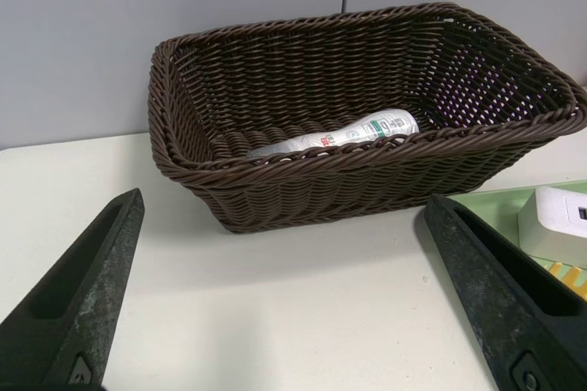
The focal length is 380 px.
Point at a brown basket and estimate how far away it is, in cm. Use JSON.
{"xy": [349, 171], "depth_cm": 24.6}
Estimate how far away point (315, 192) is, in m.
0.280
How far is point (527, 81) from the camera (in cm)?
28.9
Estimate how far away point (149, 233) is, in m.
0.329
